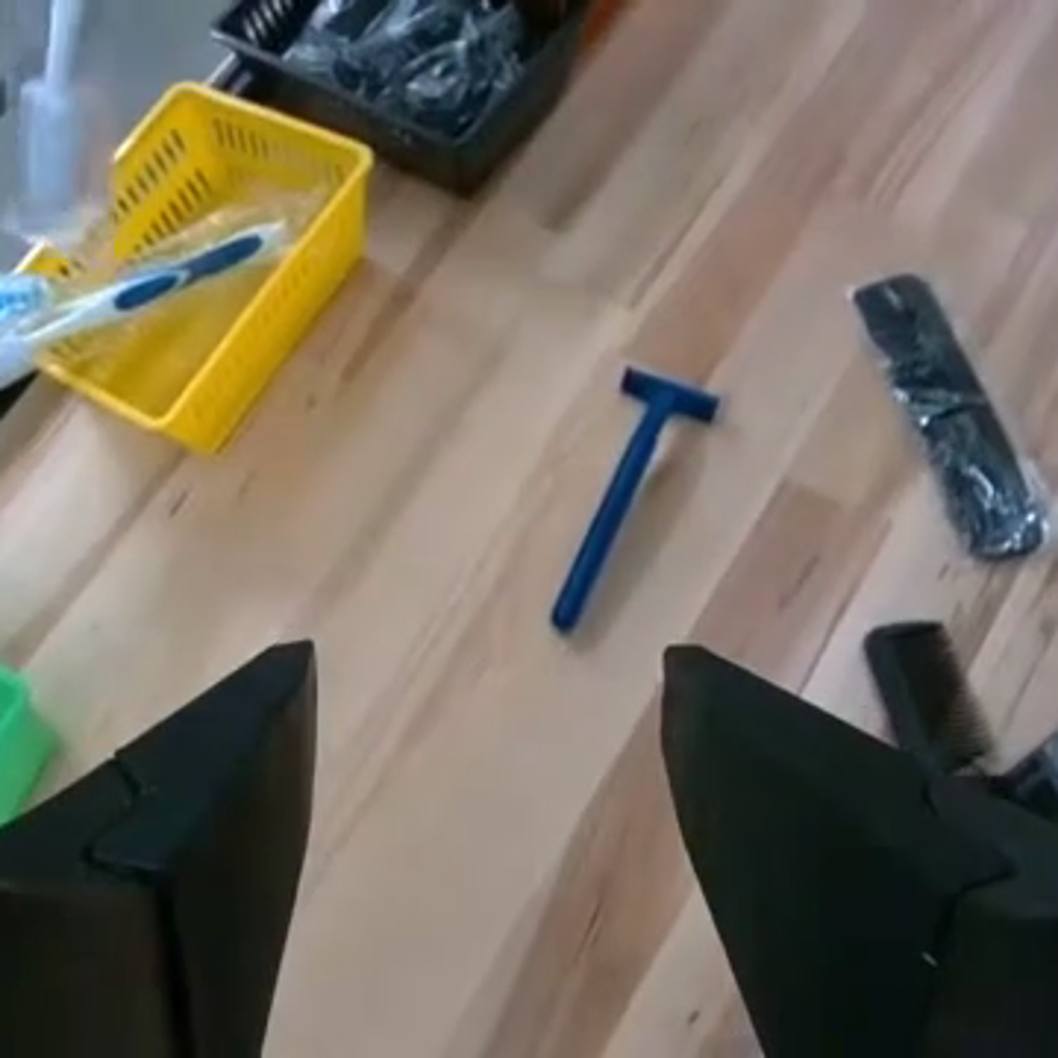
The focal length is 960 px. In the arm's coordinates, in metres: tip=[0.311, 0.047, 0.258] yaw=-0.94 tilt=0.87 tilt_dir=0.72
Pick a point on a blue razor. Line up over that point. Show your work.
Blue razor: at (627, 495)
Going straight down, the gripper lands at: (513, 948)
Offset right in the picture ≈ 0.053 m
Offset up in the picture ≈ 0.158 m
Picture right, in the arm's axes = (cos(yaw), sin(yaw)) = (cos(-0.94), sin(-0.94)) = (0.590, -0.808)
Picture up, in the arm's axes = (-sin(yaw), cos(yaw)) = (0.808, 0.590)
Move = offset right × picture right + offset up × picture up = 0.053 × (0.590, -0.808) + 0.158 × (0.808, 0.590) = (0.159, 0.050) m
Goal = tip + move = (0.311, 0.047) + (0.159, 0.050) = (0.470, 0.097) m
Length of the move = √(0.159² + 0.050²) = 0.167 m
Lined up to begin with (within 0.02 m)? 0.167 ≥ 0.02, so no
